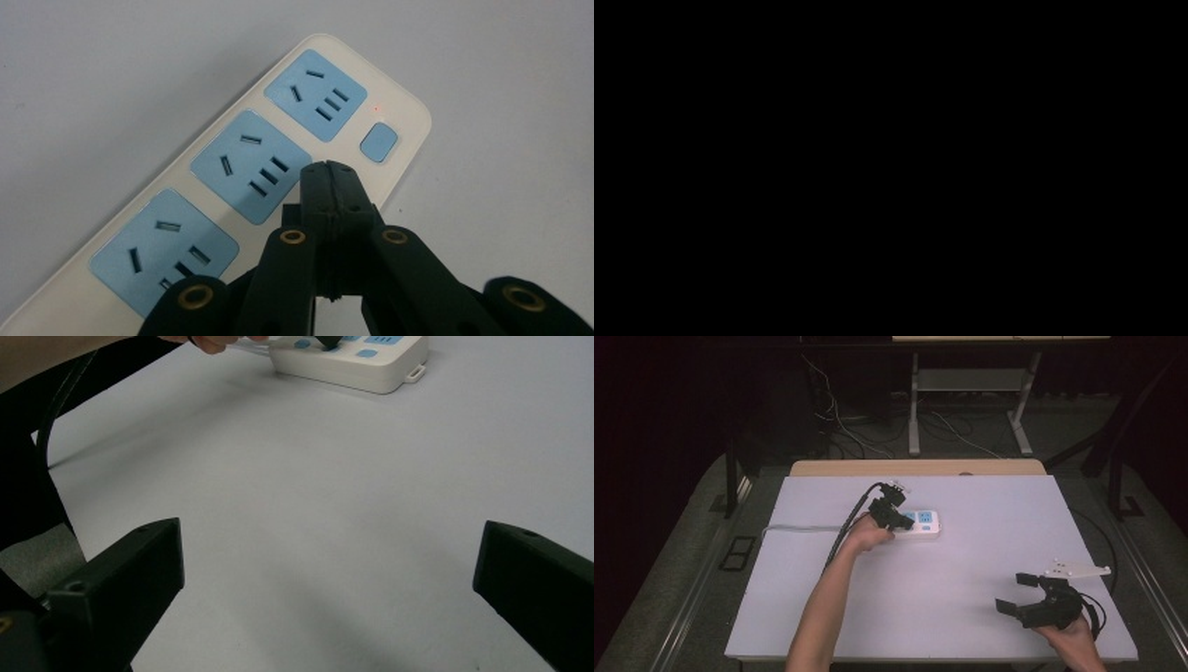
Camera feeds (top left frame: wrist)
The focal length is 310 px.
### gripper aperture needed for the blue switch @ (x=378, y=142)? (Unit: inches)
0.5

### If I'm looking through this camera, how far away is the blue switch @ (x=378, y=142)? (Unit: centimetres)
12.9

